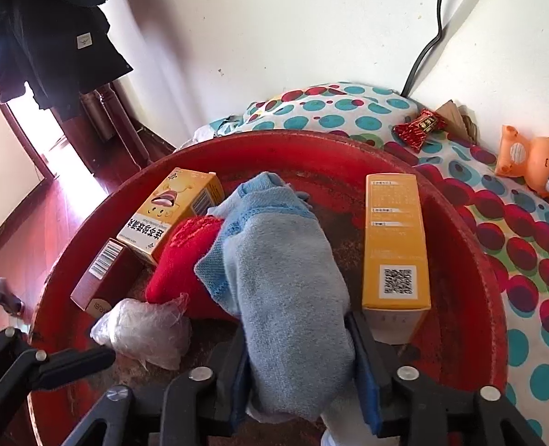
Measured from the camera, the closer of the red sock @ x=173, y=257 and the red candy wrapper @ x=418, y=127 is the red sock.
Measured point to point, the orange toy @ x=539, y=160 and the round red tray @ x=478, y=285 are 6.0 in apart.
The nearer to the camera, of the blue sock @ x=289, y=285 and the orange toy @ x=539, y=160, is the blue sock.
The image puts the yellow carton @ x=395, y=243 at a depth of 5.0 in.
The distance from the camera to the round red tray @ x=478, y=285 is 4.5 in.
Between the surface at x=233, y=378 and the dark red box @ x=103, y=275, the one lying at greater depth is the dark red box @ x=103, y=275.
